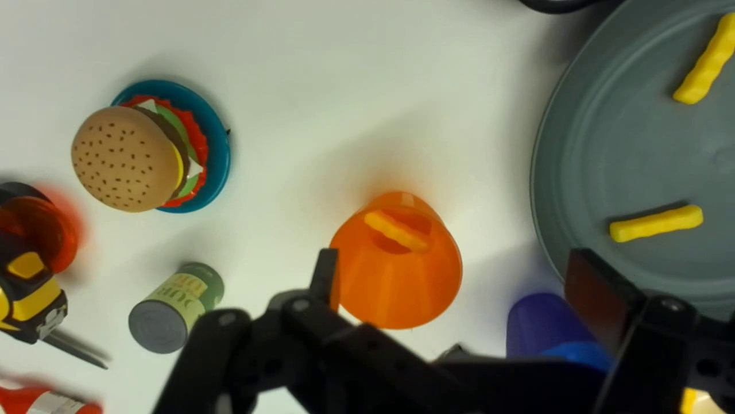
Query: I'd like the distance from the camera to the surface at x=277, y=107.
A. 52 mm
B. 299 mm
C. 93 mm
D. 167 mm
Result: B. 299 mm
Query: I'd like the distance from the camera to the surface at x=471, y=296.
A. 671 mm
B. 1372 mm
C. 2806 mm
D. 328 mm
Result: D. 328 mm
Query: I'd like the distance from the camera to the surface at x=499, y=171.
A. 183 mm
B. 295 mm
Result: B. 295 mm
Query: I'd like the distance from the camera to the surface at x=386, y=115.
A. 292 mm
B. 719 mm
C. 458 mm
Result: A. 292 mm
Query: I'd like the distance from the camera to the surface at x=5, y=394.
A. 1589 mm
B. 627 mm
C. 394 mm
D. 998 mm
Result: C. 394 mm
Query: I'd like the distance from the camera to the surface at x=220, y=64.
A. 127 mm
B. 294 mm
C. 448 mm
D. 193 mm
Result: B. 294 mm
